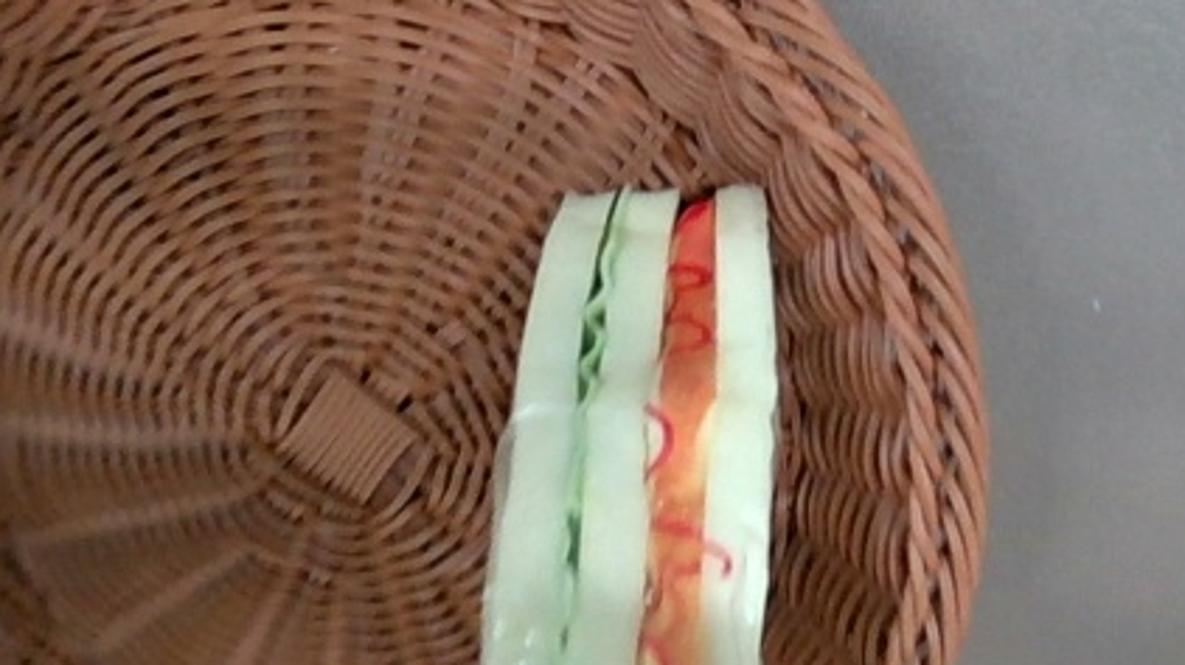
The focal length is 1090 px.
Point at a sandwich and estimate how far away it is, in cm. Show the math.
Position in the image: (624, 587)
Endpoints: (488, 573), (765, 600)
Size in the image = sqrt((765 - 488)**2 + (600 - 573)**2) = 278 px
Real size ~ 5.0 cm
Depth = focal length * real size / size in the image = 1090 * 5.0 / 278 = 19.6 cm
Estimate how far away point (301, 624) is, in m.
0.29
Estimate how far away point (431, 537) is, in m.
0.28
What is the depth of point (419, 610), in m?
0.28
